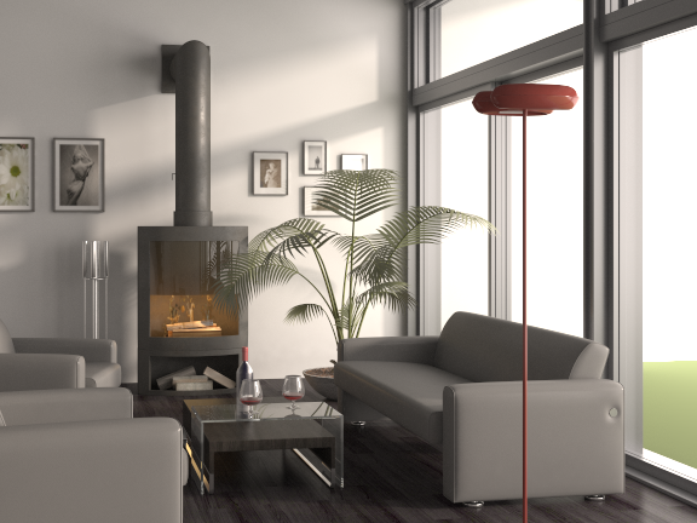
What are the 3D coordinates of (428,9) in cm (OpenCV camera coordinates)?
(66, -207, 878)

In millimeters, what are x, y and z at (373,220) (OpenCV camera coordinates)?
(202, -336, 8874)

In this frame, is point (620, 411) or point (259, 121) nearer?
point (620, 411)

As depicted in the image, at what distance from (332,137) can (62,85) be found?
220 centimetres

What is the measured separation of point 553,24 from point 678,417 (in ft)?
12.1

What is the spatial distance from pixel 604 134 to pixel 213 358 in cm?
371

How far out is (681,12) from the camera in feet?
16.4

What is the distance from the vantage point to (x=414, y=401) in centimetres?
518

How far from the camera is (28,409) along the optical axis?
4.45 m

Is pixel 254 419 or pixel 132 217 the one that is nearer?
pixel 254 419

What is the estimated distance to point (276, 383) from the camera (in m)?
8.47

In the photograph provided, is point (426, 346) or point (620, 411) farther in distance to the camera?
point (426, 346)

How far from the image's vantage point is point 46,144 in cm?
818

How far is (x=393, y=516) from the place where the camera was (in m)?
4.69

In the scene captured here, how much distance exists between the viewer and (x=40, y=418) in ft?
14.7

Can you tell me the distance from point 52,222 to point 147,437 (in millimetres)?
4726

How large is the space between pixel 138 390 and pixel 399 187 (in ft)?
8.98

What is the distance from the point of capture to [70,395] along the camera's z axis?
4540mm

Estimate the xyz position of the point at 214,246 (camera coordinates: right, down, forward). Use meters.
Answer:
(-0.98, -0.11, 7.82)

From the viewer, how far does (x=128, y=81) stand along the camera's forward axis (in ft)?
27.3

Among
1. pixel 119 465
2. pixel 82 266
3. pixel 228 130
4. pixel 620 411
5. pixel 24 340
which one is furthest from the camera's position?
pixel 228 130

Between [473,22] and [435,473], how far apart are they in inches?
187

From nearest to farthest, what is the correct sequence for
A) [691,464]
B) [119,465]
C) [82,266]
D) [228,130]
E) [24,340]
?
[119,465], [691,464], [24,340], [82,266], [228,130]
